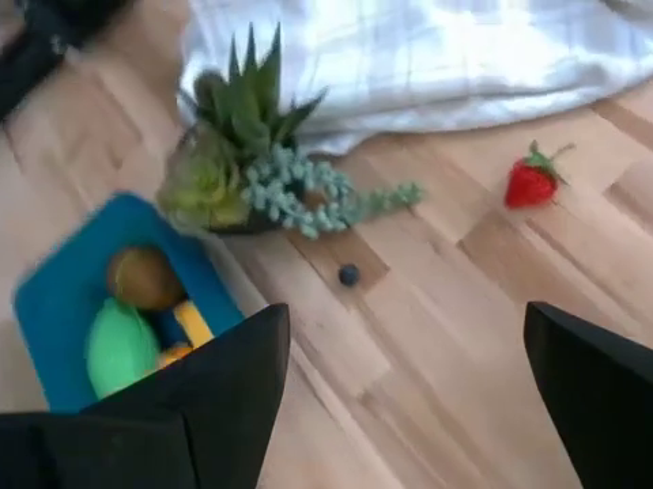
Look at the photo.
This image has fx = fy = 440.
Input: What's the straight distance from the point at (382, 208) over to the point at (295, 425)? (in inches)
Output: 6.6 in
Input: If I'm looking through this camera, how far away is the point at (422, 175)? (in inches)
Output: 12.8 in
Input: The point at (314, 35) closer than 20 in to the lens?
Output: Yes
